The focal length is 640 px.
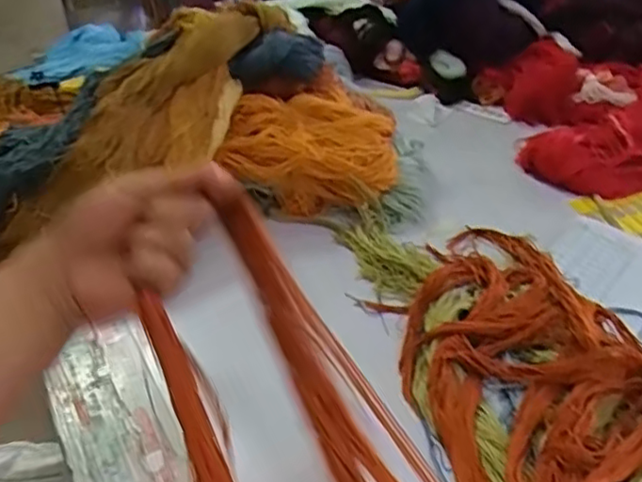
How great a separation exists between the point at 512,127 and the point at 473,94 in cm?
9.9

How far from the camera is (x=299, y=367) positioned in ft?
1.215

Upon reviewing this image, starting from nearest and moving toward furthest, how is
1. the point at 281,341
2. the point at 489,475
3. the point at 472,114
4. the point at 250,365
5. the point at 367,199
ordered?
the point at 281,341, the point at 489,475, the point at 250,365, the point at 367,199, the point at 472,114

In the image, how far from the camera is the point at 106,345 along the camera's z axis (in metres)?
0.578

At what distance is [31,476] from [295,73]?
0.868 m

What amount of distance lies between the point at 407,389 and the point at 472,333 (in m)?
0.071

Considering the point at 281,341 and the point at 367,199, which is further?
the point at 367,199

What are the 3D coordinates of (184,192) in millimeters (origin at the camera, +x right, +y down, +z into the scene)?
(-84, -30, 393)

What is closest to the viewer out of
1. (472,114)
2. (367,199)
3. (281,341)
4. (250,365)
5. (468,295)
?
(281,341)

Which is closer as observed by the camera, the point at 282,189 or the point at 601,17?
the point at 282,189

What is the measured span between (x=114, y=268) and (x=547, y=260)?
0.418 m

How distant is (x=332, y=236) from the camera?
68.4 centimetres

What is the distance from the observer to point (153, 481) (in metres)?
0.474

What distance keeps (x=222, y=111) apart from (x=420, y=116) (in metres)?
0.300

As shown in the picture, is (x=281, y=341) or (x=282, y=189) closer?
(x=281, y=341)

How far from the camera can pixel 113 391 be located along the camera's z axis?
21.16 inches

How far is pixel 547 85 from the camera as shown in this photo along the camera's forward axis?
0.831 m

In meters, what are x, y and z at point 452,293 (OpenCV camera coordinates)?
(0.117, 0.047, 0.571)

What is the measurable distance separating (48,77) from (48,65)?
0.77 inches

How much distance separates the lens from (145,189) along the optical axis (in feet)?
1.269

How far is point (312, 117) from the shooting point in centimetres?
71.0

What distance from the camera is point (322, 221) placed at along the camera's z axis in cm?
69.9

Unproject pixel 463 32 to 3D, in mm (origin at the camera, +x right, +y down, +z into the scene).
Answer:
(206, -301, 927)
